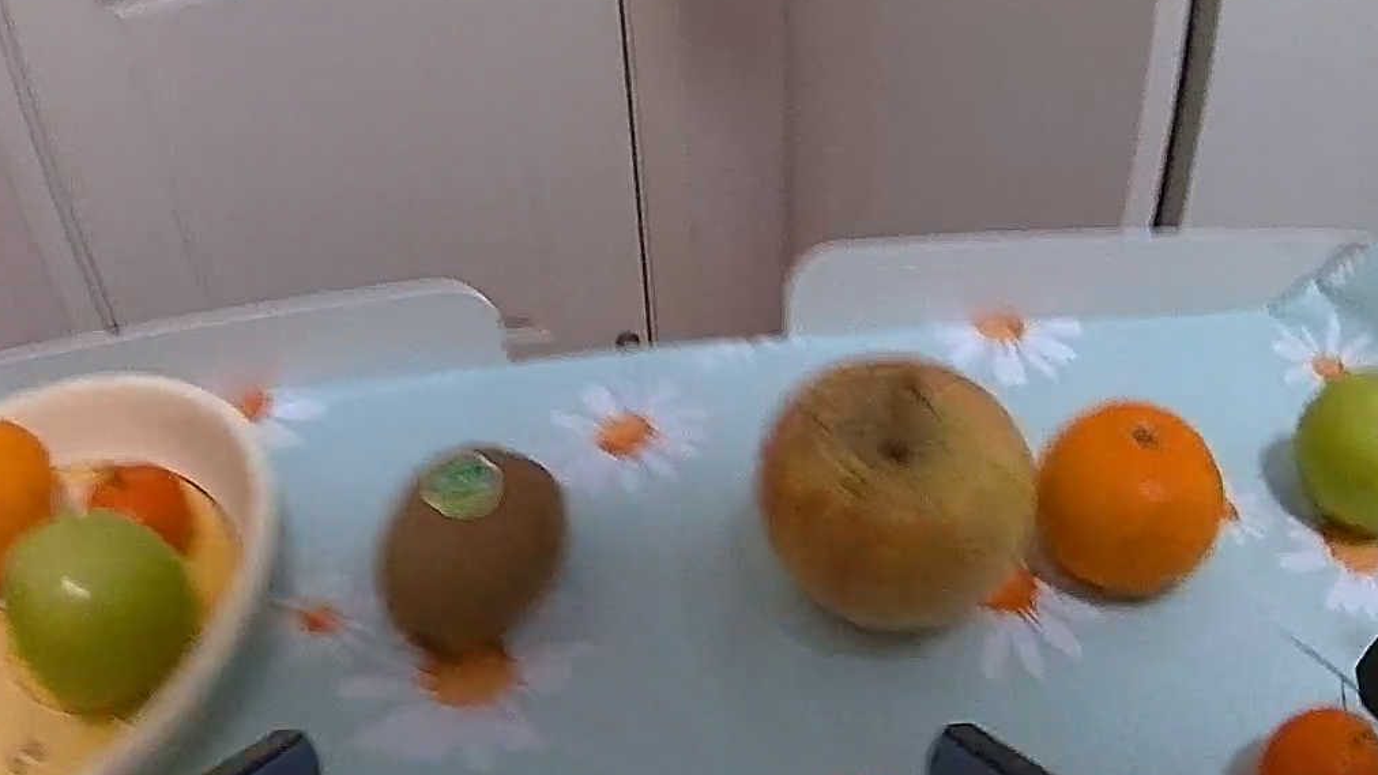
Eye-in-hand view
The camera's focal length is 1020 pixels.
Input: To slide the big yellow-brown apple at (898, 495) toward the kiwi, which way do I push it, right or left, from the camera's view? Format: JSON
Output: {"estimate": "left"}
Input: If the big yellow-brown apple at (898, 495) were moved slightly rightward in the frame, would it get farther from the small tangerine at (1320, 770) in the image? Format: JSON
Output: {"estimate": "no"}
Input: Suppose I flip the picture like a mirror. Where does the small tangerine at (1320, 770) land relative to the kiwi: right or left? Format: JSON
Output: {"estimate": "left"}
